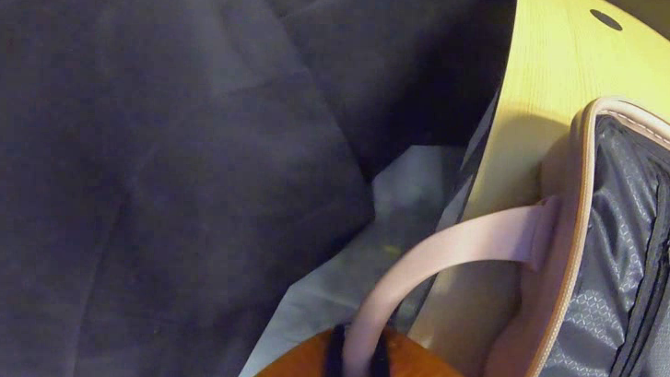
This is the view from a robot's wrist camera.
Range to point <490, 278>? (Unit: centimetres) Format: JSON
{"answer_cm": 13.7}
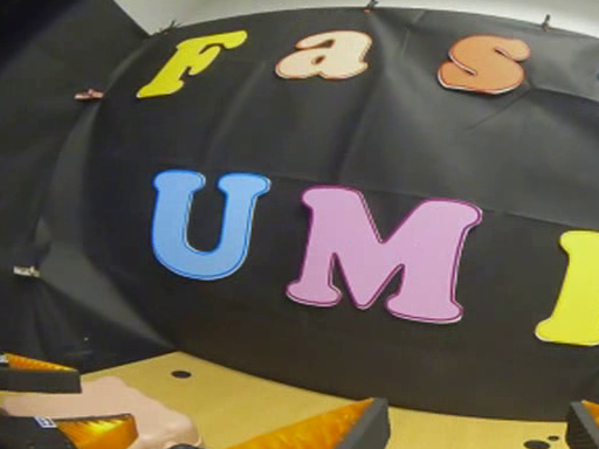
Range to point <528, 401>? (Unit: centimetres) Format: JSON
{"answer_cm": 55.2}
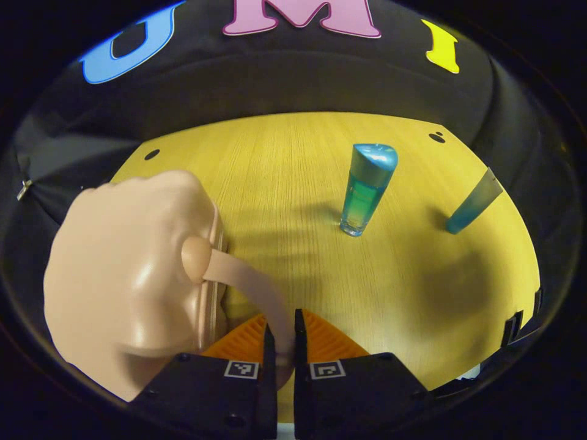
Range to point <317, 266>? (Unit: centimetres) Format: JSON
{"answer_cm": 23.6}
